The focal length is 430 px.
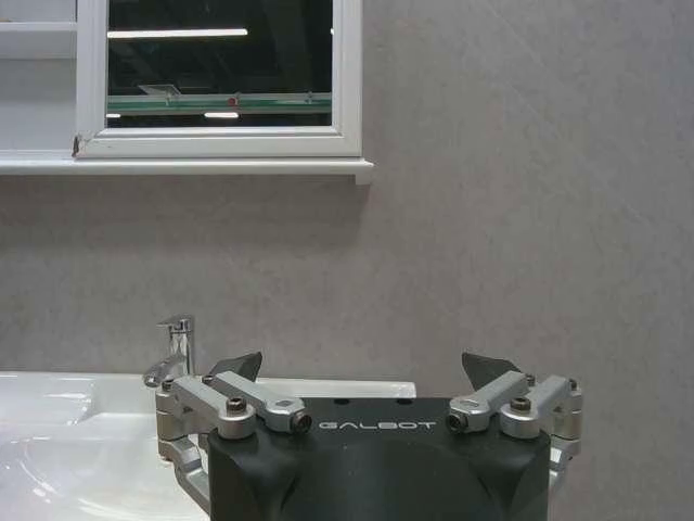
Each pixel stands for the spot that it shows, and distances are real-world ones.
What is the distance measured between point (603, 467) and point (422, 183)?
619 mm

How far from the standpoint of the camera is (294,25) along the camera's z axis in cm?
72.0

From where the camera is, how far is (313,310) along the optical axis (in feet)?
2.594

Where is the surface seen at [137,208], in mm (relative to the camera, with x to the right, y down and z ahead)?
(-388, -105, 806)

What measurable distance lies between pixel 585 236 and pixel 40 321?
104.0 centimetres

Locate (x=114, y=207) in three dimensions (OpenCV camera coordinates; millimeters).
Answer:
(-433, -107, 808)

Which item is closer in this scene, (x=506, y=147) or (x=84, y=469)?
(x=84, y=469)

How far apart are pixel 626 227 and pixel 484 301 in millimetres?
290

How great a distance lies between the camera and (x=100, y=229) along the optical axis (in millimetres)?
809

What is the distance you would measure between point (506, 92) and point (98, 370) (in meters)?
0.930

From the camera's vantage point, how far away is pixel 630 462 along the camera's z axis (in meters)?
0.769

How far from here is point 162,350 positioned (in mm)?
803

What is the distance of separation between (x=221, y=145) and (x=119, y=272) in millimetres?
333

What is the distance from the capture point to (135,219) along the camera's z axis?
31.72 inches

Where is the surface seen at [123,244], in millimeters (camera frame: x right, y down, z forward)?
(-416, -36, 807)

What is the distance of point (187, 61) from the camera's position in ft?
2.391

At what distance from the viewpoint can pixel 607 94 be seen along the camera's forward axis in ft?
2.514

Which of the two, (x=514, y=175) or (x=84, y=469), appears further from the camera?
(x=514, y=175)

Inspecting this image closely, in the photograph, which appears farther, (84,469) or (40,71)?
(40,71)

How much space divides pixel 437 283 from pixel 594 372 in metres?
0.330

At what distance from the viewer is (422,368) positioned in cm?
78.6
